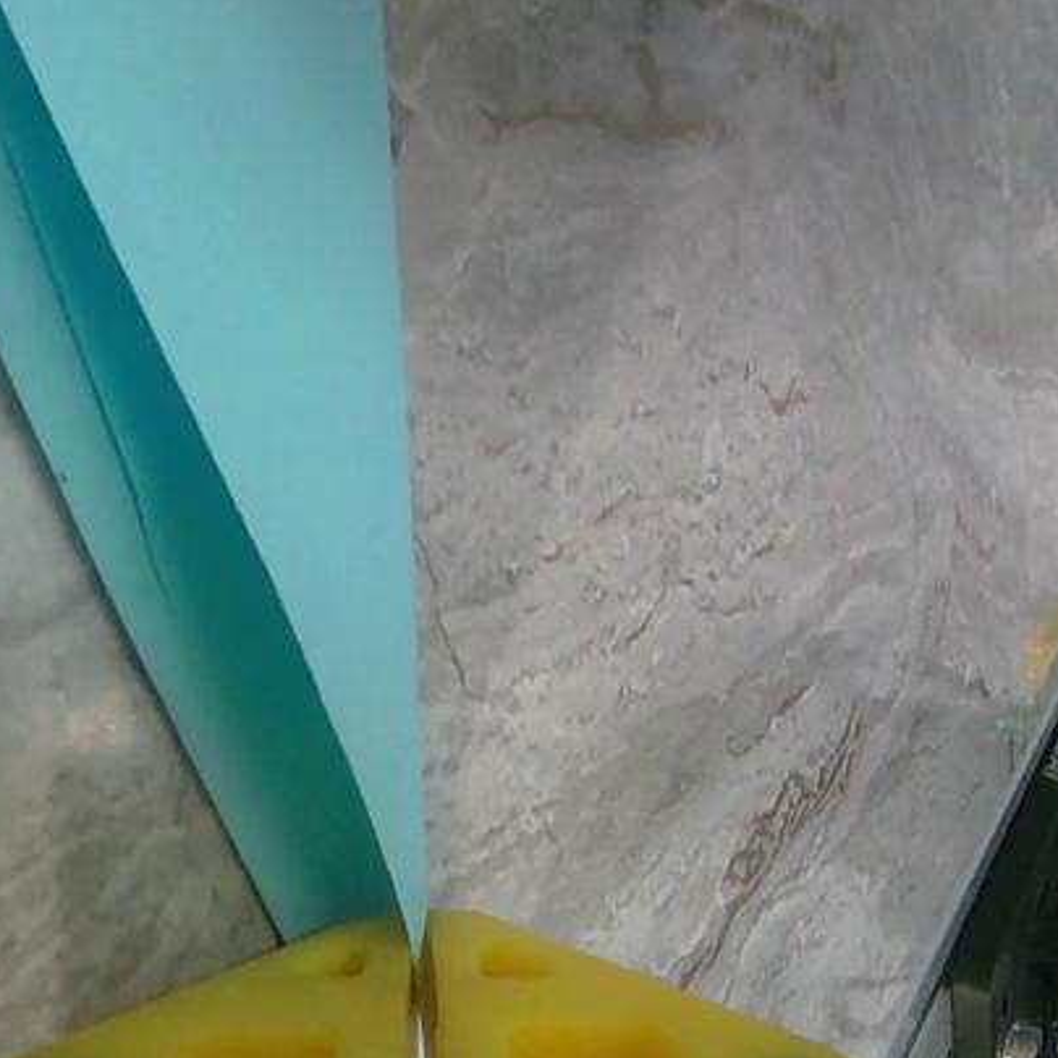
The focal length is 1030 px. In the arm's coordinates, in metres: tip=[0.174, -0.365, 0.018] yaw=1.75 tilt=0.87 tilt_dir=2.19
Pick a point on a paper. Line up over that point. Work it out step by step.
Paper: at (145, 137)
Where the gripper would land: (369, 948)
Gap right in the image ≈ -0.027 m
Gap up in the image ≈ 0.067 m
Image right, in the arm's axes = (cos(yaw), sin(yaw)) = (cos(1.75), sin(1.75)) = (-0.178, 0.984)
Image up, in the arm's axes = (-sin(yaw), cos(yaw)) = (-0.984, -0.178)
Move = gap right × image right + gap up × image up = -0.027 × (-0.178, 0.984) + 0.067 × (-0.984, -0.178) = (-0.061, -0.038) m
Goal = tip + move = (0.174, -0.365) + (-0.061, -0.038) = (0.113, -0.403) m
Length of the move = √((-0.061)² + (-0.038)²) = 0.072 m
Lined up already (within 0.02 m)? 0.072 ≥ 0.02, so no
